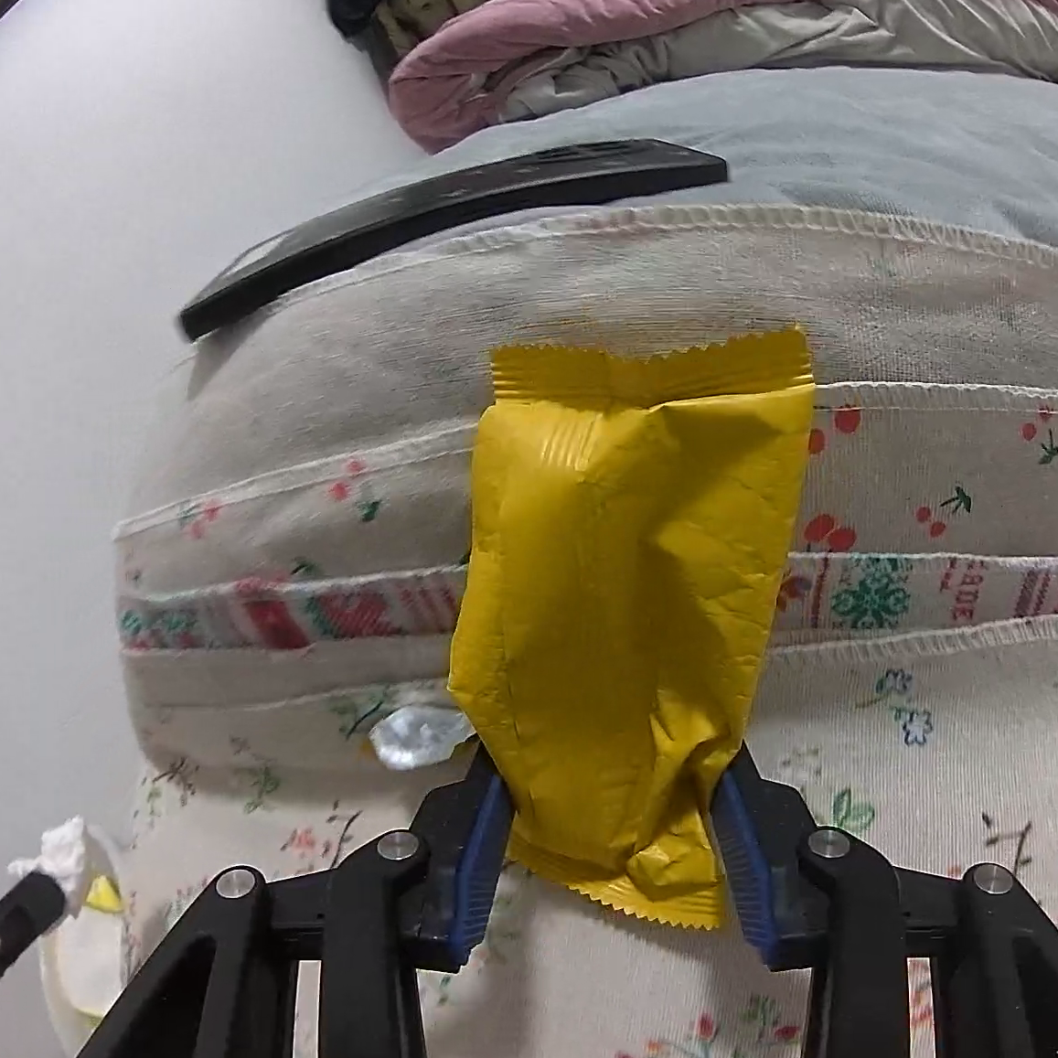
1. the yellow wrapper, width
5 centimetres
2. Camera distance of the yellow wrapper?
8 centimetres
